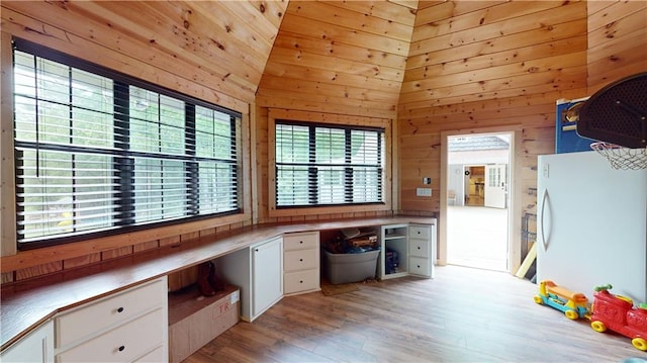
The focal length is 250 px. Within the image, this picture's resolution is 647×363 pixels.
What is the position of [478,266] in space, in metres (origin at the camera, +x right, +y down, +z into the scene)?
(2.32, 1.27, 3.80)

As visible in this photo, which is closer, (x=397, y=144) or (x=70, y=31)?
(x=70, y=31)

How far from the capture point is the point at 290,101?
3.36 metres

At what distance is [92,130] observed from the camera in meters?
1.77

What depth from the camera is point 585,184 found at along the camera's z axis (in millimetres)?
2344

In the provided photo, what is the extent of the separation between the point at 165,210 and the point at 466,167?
13223 millimetres

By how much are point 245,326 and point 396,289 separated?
1.77 meters

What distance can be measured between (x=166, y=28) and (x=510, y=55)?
3551mm

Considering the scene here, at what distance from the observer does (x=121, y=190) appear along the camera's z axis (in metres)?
1.96

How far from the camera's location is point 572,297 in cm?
240

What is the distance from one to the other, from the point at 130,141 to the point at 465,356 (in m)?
3.06

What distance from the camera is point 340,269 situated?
10.5ft

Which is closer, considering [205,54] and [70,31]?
[70,31]

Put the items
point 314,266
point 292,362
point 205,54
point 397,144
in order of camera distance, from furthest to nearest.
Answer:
1. point 397,144
2. point 314,266
3. point 205,54
4. point 292,362

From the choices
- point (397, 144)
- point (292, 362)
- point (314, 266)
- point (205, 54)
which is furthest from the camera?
point (397, 144)

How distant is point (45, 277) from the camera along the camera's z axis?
1506 mm

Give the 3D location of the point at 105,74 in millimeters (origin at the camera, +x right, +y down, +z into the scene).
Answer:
(-1546, -760, 1808)

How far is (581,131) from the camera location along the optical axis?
1128mm

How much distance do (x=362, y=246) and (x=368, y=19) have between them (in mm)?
2685

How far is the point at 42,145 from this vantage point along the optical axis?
1.53 metres

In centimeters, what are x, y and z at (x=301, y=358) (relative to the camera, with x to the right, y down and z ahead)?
(-16, 133, 192)

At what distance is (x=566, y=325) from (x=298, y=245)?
263cm

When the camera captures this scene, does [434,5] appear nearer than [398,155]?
Yes
